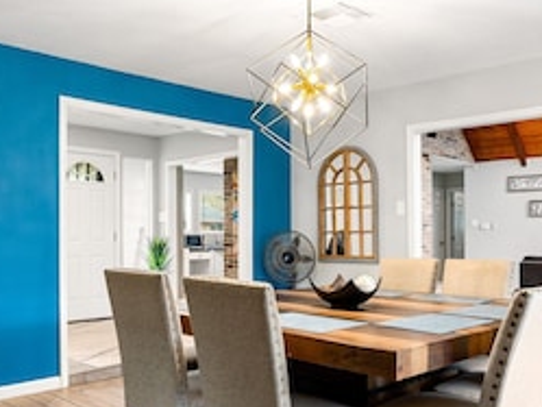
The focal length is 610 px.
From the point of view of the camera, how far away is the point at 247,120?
18.2ft

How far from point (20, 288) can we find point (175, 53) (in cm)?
185

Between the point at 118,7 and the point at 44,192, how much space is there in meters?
1.48

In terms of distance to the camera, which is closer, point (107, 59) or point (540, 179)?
point (107, 59)

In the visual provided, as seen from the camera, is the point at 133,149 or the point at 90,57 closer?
the point at 90,57

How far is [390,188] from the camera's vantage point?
5.10m

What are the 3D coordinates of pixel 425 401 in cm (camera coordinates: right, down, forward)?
(56, 71, 213)

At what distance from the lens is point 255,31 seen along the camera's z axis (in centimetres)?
371

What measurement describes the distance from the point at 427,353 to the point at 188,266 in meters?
6.62

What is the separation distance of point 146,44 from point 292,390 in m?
2.45

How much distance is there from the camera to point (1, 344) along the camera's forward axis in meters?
3.92

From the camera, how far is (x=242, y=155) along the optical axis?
5.60 meters

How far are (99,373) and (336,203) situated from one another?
2.47 meters

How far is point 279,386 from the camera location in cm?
179

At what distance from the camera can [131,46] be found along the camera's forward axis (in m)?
4.04

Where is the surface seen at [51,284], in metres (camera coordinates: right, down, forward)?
(-1.48, 0.56, 4.19)

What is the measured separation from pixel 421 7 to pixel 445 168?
5.91 meters

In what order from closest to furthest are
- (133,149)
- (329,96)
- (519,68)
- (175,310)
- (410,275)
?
1. (175,310)
2. (329,96)
3. (410,275)
4. (519,68)
5. (133,149)

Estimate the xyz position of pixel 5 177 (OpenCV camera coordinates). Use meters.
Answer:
(-1.69, -0.16, 4.01)

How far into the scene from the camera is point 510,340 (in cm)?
177

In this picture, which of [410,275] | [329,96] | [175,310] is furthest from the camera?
[410,275]

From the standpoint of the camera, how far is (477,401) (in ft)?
6.55
